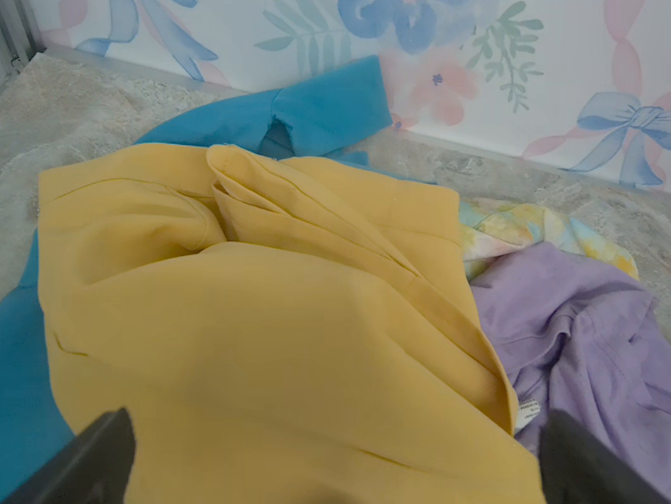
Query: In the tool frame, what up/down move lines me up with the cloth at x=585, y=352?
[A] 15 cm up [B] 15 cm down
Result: B
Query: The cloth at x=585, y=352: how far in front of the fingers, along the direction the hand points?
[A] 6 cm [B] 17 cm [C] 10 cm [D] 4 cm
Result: B
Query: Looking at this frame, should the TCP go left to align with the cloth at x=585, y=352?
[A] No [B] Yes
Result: A
